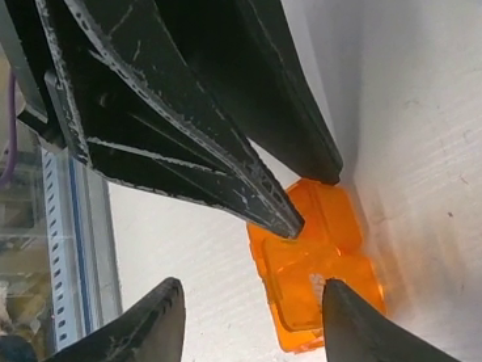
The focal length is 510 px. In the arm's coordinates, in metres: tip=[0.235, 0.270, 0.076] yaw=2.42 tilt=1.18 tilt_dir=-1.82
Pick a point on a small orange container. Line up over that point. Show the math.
Small orange container: at (296, 268)
Spot straight below the gripper: (374, 286)
Offset right in the picture ≈ -0.018 m
Offset up in the picture ≈ 0.007 m
Picture right, in the arm's axes = (cos(yaw), sin(yaw)) = (cos(2.42), sin(2.42)) = (-0.751, 0.661)
Picture up, in the arm's axes = (-sin(yaw), cos(yaw)) = (-0.661, -0.751)
Move = offset right × picture right + offset up × picture up = -0.018 × (-0.751, 0.661) + 0.007 × (-0.661, -0.751) = (0.009, -0.017) m
New position = tip + move = (0.235, 0.270) + (0.009, -0.017) = (0.244, 0.253) m
Distance to move = √(0.009² + (-0.017)²) = 0.019 m
Already lined up (within 0.02 m)? 0.019 < 0.02, so yes
